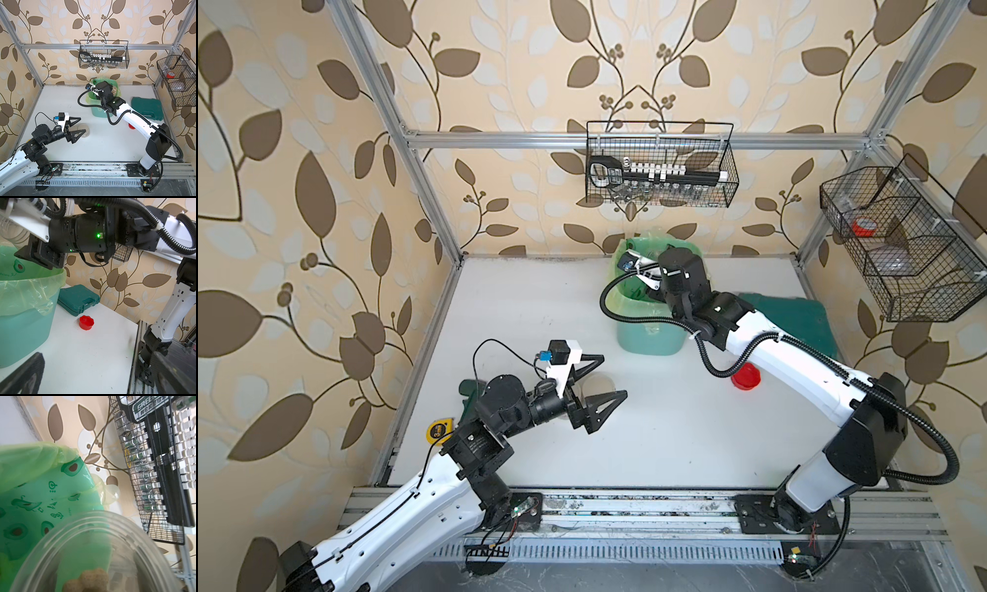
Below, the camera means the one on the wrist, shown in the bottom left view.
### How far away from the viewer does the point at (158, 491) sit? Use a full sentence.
In camera coordinates, the point at (158, 491) has a depth of 257mm.

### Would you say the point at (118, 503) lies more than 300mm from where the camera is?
yep

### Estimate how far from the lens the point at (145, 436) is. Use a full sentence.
As far as I can tell, the point at (145, 436) is 226mm from the camera.

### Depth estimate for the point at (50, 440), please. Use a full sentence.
The point at (50, 440) is at a depth of 461mm.

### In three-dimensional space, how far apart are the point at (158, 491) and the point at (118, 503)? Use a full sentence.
The Euclidean distance from the point at (158, 491) to the point at (118, 503) measures 245mm.

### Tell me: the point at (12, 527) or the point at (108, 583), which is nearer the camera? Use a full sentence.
Between the point at (12, 527) and the point at (108, 583), the one closer to the camera is the point at (108, 583).

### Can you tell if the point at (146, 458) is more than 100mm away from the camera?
yep

